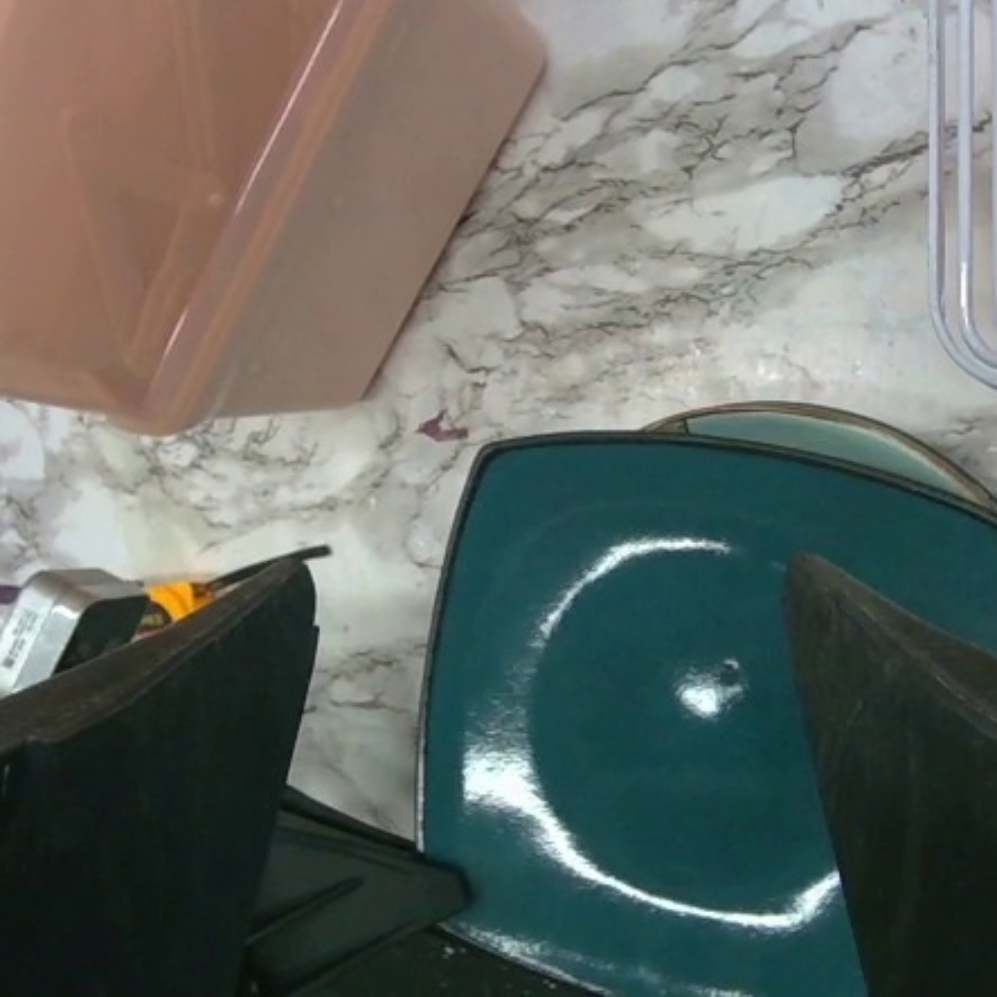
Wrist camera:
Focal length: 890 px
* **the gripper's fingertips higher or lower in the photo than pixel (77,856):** higher
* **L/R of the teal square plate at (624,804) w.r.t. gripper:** right
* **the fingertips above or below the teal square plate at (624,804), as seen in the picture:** above
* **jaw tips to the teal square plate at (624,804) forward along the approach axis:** 18 mm
